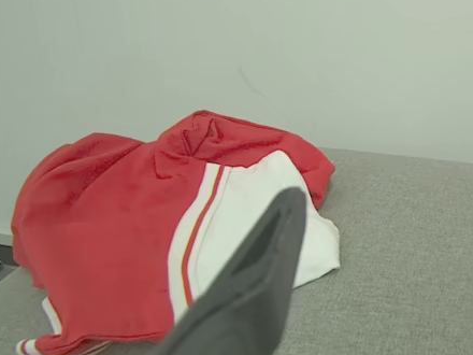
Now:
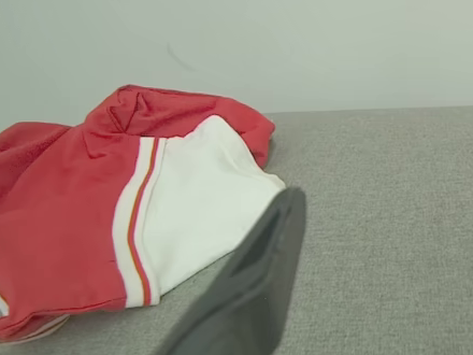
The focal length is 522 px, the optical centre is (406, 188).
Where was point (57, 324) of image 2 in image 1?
[103, 346]
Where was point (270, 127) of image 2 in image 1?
[330, 169]
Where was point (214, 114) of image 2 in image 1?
[279, 149]
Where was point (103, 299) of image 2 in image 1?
[152, 330]
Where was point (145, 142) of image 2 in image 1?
[211, 168]
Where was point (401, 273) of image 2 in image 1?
[447, 350]
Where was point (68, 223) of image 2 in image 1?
[127, 243]
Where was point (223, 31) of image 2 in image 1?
[294, 61]
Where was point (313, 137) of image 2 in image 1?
[370, 183]
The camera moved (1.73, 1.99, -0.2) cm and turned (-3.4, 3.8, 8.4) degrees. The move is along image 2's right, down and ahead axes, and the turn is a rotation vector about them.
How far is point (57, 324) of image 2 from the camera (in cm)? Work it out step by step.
Match in image 1: (103, 346)
Lens distortion: too large to triangulate
Depth ~ 26.2 cm
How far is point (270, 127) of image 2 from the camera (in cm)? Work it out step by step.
Match in image 1: (330, 169)
Lens distortion: small
With the camera's turn undone = (330, 169) rotated by (3.4, -3.8, -8.4) degrees = (290, 152)
Disparity in y = 152 - 127 = 25 px
Pixels from centre = 152 - 188 = -36 px
Depth = (focal length * move down - pixels from centre * move ahead) / disparity = (522 * 1.99 - (-36) * (-0.2)) / 25 = (1038.78 - 7.2) / 25 = 1031.58 / 25 = 41.3 cm
